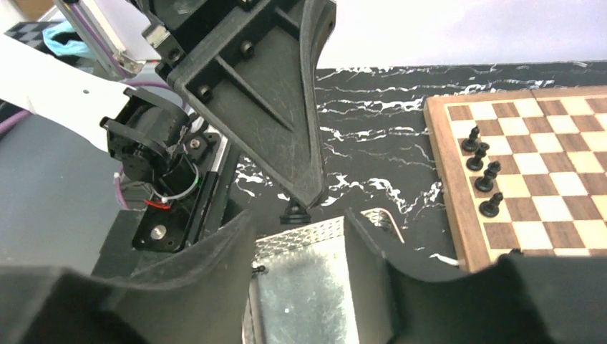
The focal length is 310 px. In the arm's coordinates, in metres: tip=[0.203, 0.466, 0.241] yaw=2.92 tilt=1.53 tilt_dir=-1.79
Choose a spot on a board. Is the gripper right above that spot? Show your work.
Board: pixel (542, 125)
Spot straight below the gripper: (300, 214)
Error right in the image ≈ 0.299 m
Error up in the image ≈ 0.213 m
Image right, in the arm's axes = (cos(yaw), sin(yaw)) = (cos(2.92), sin(2.92)) = (-0.976, 0.220)
Image up, in the arm's axes = (-sin(yaw), cos(yaw)) = (-0.220, -0.976)
Move = error right × image right + error up × image up = 0.299 × (-0.976, 0.220) + 0.213 × (-0.220, -0.976) = (-0.339, -0.142) m
New position = tip + move = (0.203, 0.466) + (-0.339, -0.142) = (-0.136, 0.324) m
Distance to move = √((-0.339)² + (-0.142)²) = 0.368 m
Lined up (within 0.02 m)? 0.368 ≥ 0.02, so no
